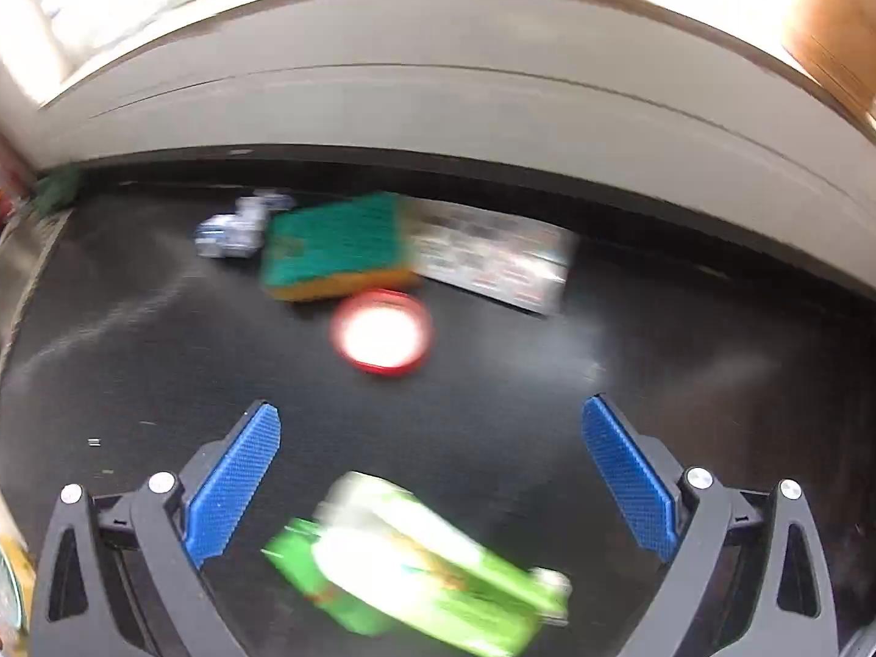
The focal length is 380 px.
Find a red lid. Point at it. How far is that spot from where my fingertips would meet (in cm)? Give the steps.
Where the fingertips would meet: at (435, 404), depth ≈ 12.9 cm
Red lid: at (381, 329), depth ≈ 22.0 cm
Forward = object depth - fingertip depth = 22.0 - 12.9 = 9.1 cm
Right of the fingertips ≈ -3.1 cm
Down from the fingertips ≈ -2.0 cm
Total distance = √(forward² + right² + down²) = √(9.1² + (-3.1)² + (-2.0)²) = 9.8 cm
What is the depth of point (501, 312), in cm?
22.5
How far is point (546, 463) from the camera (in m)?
0.186
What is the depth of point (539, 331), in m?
0.217
